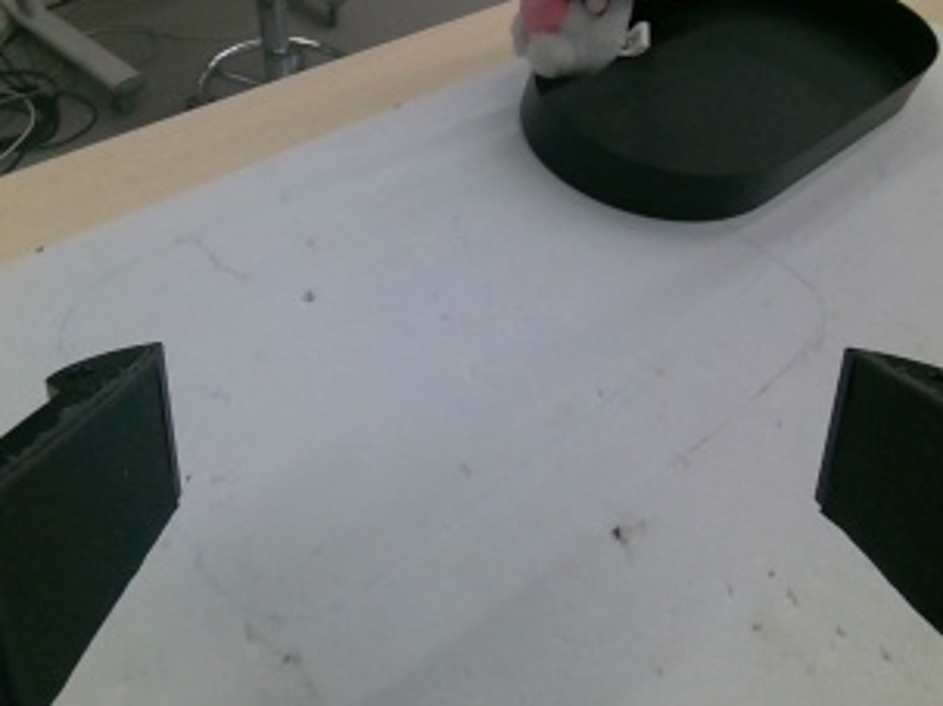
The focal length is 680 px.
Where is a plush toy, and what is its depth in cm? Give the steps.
Position in the image: (574, 32)
Edge pixels: (515, 20), (630, 20)
Size in pixels = 630 − 515 = 115 px
Real size ≈ 5.7 cm
Distance from the camera = focal length × real size / size in pixels = 680 × 5.7 / 115 = 33.7 cm
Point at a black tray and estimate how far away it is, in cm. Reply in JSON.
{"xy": [788, 57], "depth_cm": 44.7}
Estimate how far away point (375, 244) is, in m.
0.312
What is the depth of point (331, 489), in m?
0.235
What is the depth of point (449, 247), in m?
0.314
